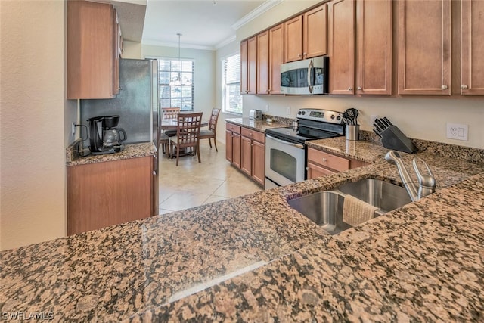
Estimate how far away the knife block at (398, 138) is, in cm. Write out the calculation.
Edges: (387, 127), (414, 153)
Actual size ≈ 32.5 cm
Apparent size = √((414 - 387)² + (153 - 127)²) = 37 px
Focal length ≈ 260 px
Depth = focal length × actual size / apparent size = 260 × 32.5 / 37 = 228.4 cm
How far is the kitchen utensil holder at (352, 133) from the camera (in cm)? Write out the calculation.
Edges: (352, 124), (352, 140)
Actual size ≈ 16.6 cm
Apparent size = 140 - 124 = 16 px
Depth = focal length × actual size / apparent size = 260 × 16.6 / 16 = 269.8 cm
